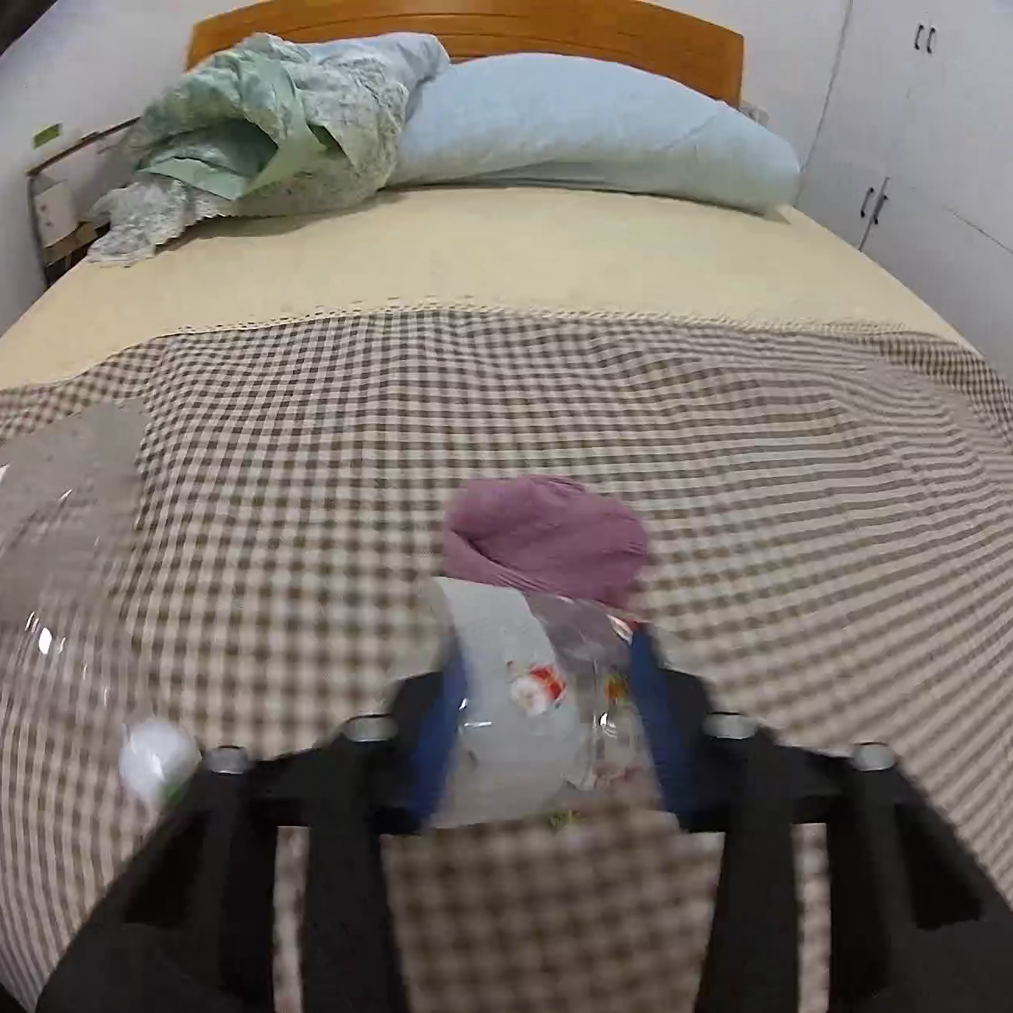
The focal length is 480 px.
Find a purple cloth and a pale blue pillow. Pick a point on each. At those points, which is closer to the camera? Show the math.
Purple cloth: at (535, 532), depth ≈ 18.8 cm
Pale blue pillow: at (522, 118), depth ≈ 61.5 cm
Comparison: 18.8 < 61.5
Answer: purple cloth
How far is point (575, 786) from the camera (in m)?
0.101
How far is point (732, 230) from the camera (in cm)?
70.0
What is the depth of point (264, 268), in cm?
41.4
